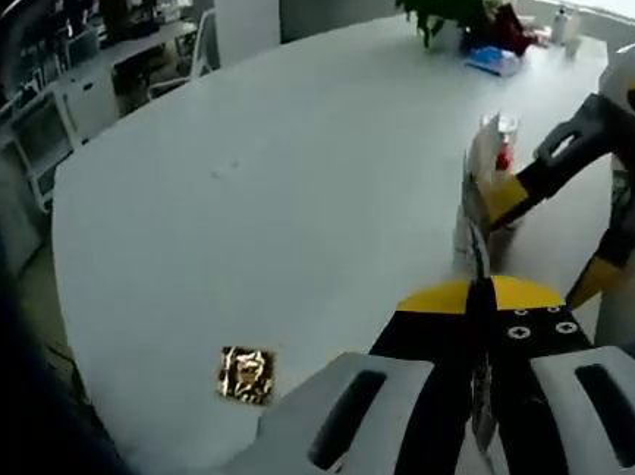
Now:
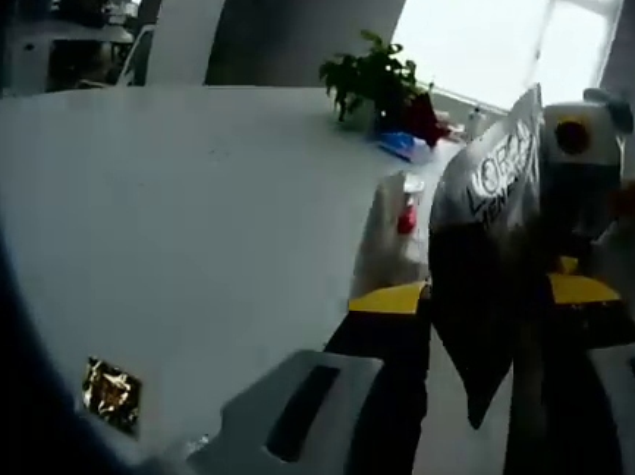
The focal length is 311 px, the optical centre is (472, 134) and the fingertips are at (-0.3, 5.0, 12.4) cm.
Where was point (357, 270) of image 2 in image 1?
[460, 210]
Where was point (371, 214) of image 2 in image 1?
[468, 163]
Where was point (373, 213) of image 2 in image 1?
[470, 161]
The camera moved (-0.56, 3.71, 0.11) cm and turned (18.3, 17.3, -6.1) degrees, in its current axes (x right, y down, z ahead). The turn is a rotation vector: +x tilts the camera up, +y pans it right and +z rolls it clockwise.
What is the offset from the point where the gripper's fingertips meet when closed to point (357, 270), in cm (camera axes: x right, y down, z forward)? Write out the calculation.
Match in image 1: (460, 210)
Lens distortion: too large to triangulate
Depth ≈ 24.3 cm
Right of the camera ≈ -10.2 cm
Down from the camera ≈ 12.0 cm
From the fingertips = (right, down, depth) - fingertips = (-10.2, 12.0, 24.3) - (-0.3, 5.0, 12.4) = (-9.9, 7.0, 11.9) cm
Is that point where the fingertips would close? no
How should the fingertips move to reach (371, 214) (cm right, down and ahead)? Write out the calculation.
Match in image 1: (468, 163)
Lens distortion: too large to triangulate
Depth ≈ 22.9 cm
Right of the camera ≈ -7.9 cm
Down from the camera ≈ 6.3 cm
From the fingertips = (right, down, depth) - fingertips = (-7.9, 6.3, 22.9) - (-0.3, 5.0, 12.4) = (-7.6, 1.3, 10.5) cm
Is that point where the fingertips would close? no
